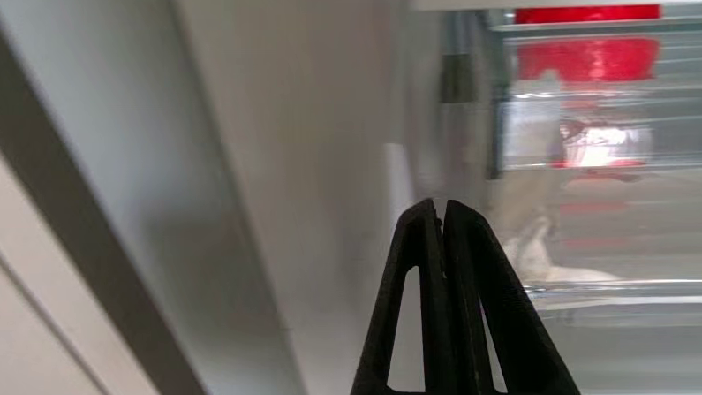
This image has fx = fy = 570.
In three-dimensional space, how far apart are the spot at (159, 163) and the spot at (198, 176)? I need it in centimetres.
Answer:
approx. 1.2 centimetres
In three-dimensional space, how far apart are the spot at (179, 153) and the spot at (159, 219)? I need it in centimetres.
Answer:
approx. 2.2 centimetres
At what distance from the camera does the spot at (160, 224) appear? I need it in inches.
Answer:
approx. 6.8 inches
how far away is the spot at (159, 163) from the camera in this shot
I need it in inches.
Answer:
approx. 6.5 inches
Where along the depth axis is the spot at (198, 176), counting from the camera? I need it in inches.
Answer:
approx. 6.8 inches
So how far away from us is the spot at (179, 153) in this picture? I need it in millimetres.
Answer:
approx. 167 millimetres
